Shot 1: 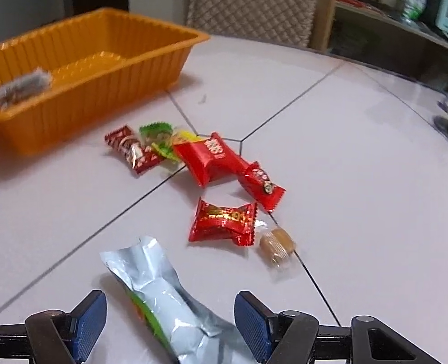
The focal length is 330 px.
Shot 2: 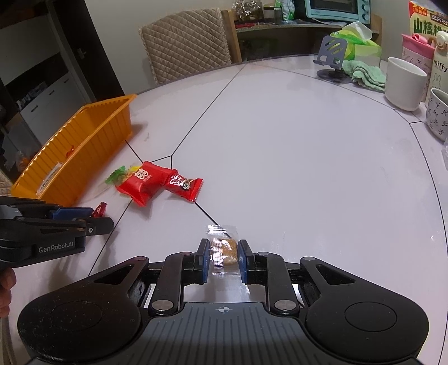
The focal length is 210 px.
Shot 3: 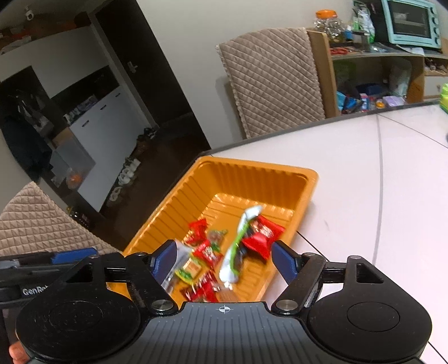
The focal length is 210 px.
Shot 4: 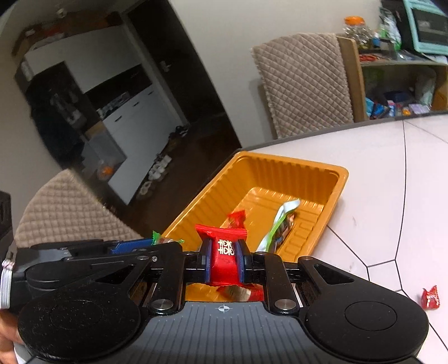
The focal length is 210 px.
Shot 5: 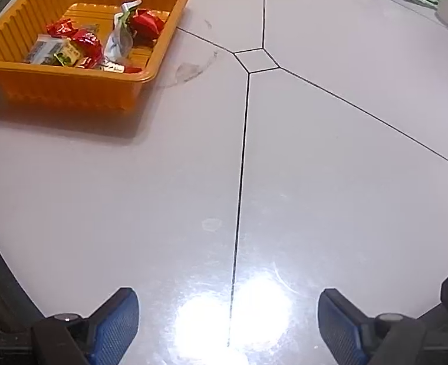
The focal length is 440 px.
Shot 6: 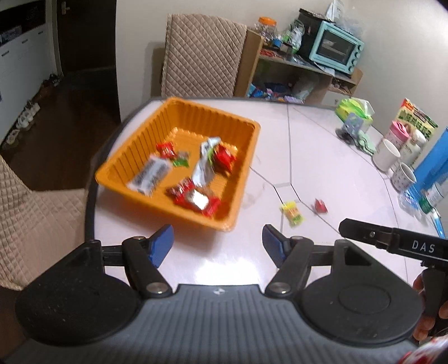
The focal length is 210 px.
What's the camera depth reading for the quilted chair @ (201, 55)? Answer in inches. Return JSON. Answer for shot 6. {"answer_in": 39.7}
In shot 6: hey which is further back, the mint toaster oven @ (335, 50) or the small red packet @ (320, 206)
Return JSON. {"answer": "mint toaster oven"}
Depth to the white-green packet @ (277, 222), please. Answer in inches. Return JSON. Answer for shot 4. {"answer_in": 11.5}
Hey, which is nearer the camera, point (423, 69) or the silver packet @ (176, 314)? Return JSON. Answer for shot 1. {"answer": "silver packet @ (176, 314)"}
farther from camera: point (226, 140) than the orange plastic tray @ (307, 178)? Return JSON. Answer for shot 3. {"answer": true}
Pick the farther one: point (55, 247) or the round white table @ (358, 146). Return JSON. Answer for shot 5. {"answer": "round white table @ (358, 146)"}
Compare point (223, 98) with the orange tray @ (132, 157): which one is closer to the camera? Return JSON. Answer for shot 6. {"answer": "orange tray @ (132, 157)"}
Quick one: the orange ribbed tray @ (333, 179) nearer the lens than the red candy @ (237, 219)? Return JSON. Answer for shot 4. {"answer": true}
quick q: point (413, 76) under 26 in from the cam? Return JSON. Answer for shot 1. {"answer": false}
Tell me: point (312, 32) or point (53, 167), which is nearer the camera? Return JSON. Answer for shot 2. {"answer": "point (53, 167)"}
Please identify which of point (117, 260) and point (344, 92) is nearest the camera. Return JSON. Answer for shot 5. {"answer": "point (117, 260)"}
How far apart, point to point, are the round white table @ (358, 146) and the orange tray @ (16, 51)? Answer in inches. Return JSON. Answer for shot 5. {"answer_in": 16.5}
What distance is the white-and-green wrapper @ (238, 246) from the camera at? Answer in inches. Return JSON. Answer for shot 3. {"answer_in": 10.4}
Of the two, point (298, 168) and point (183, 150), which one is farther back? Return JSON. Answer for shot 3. {"answer": "point (183, 150)"}
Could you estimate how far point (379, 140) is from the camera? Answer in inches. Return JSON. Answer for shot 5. {"answer_in": 19.1}
